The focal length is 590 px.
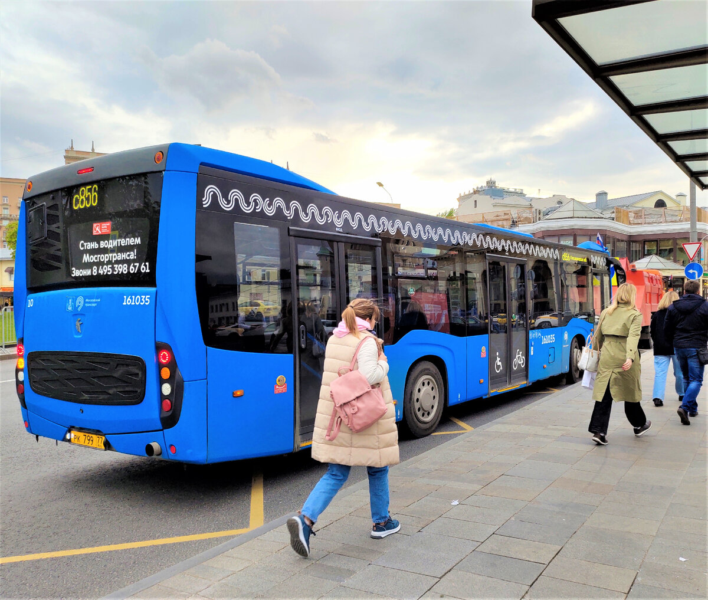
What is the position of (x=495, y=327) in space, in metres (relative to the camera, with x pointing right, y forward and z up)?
(2.26, 9.38, -0.43)

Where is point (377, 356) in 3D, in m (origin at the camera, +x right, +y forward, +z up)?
(0.16, 3.96, -0.38)

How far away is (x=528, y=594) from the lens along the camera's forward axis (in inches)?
125

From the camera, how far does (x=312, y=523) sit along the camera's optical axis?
3766 mm

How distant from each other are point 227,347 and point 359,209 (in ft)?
8.32

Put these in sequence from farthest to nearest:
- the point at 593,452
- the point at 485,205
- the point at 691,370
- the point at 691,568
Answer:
the point at 485,205 > the point at 691,370 > the point at 593,452 > the point at 691,568

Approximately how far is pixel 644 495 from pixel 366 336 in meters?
2.85

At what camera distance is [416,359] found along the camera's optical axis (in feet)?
24.6

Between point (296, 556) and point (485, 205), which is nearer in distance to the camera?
point (296, 556)

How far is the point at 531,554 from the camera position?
3.71 meters

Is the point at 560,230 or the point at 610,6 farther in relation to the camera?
the point at 560,230

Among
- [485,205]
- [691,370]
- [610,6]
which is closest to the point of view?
[610,6]

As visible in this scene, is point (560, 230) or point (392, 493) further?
point (560, 230)

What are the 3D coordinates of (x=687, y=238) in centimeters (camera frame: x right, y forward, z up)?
(2712, 4756, 499)

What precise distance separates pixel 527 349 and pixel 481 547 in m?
6.97

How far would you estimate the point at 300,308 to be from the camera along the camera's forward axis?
19.0ft

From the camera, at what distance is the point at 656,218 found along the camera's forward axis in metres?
49.1

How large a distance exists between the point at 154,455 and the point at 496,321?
20.0 feet

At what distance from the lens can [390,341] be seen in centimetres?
705

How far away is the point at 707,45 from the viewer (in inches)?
195

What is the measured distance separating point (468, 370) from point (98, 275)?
5.38 m

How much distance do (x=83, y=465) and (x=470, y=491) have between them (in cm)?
434

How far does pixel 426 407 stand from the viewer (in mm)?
7734
